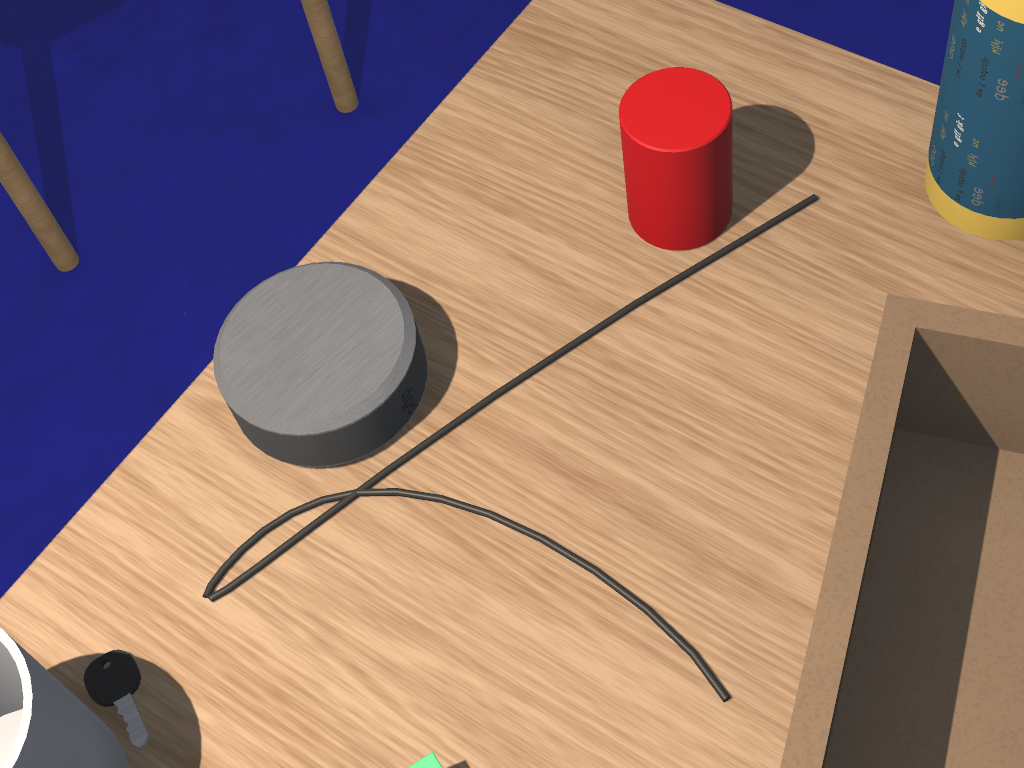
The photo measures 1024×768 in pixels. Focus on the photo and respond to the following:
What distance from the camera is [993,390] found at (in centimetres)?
53.7

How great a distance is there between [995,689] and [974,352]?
4.72 inches

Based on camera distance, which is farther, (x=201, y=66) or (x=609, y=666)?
(x=201, y=66)

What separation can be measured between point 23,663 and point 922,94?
45.7 centimetres

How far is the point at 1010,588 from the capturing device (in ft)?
1.767

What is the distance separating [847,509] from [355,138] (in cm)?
133.4

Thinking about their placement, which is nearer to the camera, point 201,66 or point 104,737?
point 104,737

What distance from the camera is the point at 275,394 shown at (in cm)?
58.6

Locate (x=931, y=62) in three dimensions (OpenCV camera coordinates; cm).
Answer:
(48.5, -37.1, 169.1)

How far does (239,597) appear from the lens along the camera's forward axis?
580 millimetres

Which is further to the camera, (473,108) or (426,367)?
(473,108)

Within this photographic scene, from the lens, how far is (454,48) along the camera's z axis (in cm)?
179.9

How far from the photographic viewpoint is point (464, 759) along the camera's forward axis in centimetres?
53.4

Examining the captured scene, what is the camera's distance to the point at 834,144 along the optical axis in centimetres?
66.2

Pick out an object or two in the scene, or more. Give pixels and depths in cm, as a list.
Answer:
- key [118,690]: 56.2 cm

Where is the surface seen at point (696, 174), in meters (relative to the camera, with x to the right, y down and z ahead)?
(0.075, -0.086, 0.599)

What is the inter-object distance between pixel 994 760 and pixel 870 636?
0.060 metres

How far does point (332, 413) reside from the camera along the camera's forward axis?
1.896 ft
